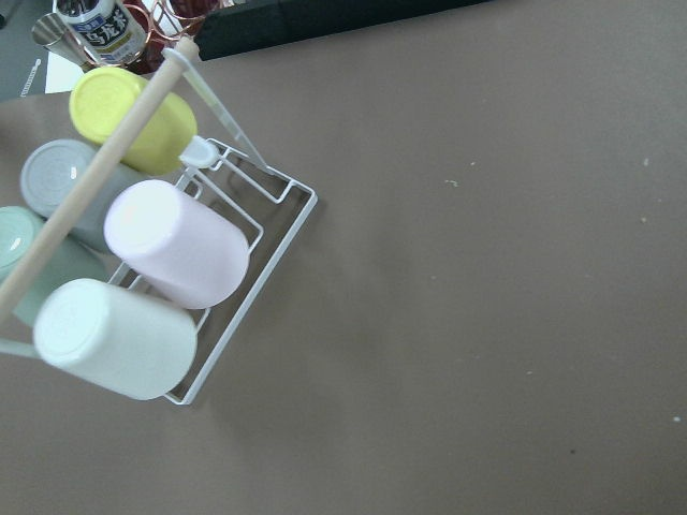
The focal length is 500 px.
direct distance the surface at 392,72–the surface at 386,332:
10.3 in
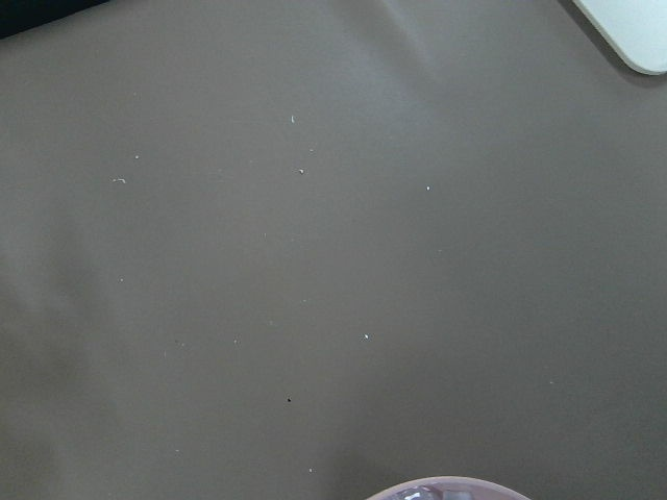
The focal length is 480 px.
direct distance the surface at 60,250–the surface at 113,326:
3.2 in
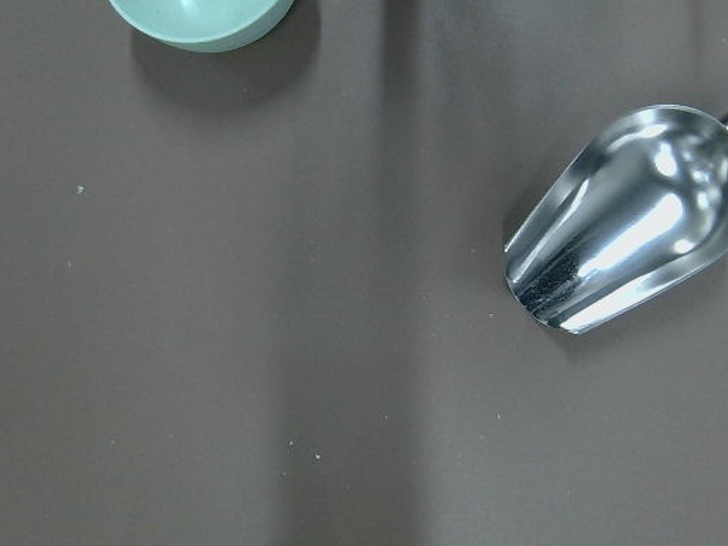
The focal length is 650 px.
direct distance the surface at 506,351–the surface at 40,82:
14.9 in
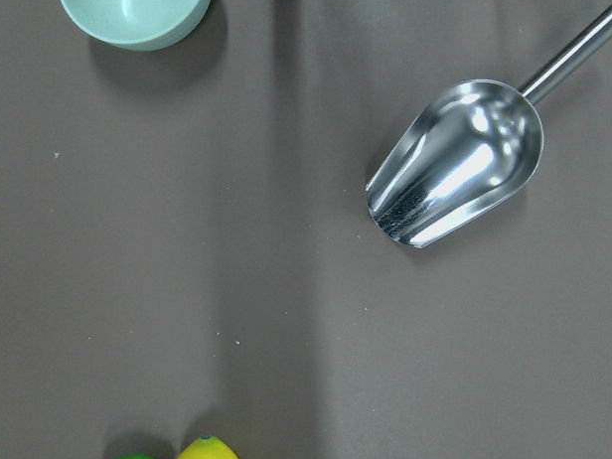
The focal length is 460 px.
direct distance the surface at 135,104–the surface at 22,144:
4.7 in
